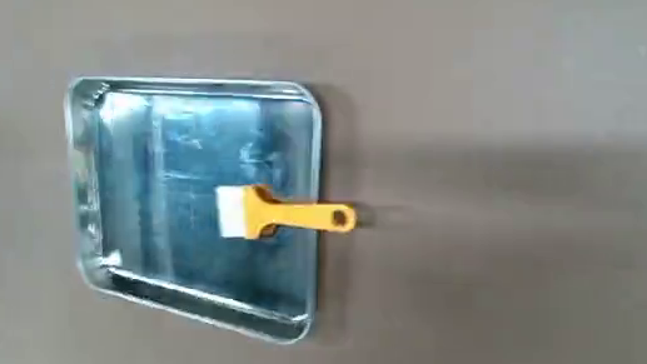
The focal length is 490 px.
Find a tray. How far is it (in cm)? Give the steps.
Pixel: (153, 143)
Edge pixels: (187, 315), (194, 79)
Span in the image = √((194 − 187)² + (315 − 79)²) = 236 px
Physical span ≈ 20.6 cm
Distance from the camera = focal length × physical span ÷ span in the image = 490 × 20.6 ÷ 236 = 42.8 cm
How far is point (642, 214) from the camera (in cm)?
28.4
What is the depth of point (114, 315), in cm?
50.5
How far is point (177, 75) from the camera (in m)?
0.417
